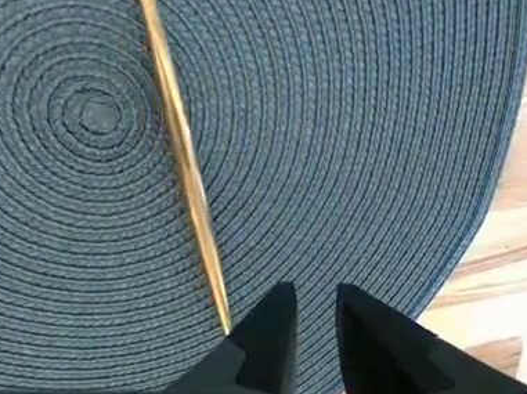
Splitting the image down the middle, would the left piece hold more or less of the placemat @ (43, 155) than the right piece?
More.
On a round trip from its current spot to the slim gold utensil @ (190, 177) and back, does the gripper's return leg head left in the camera view?
No.
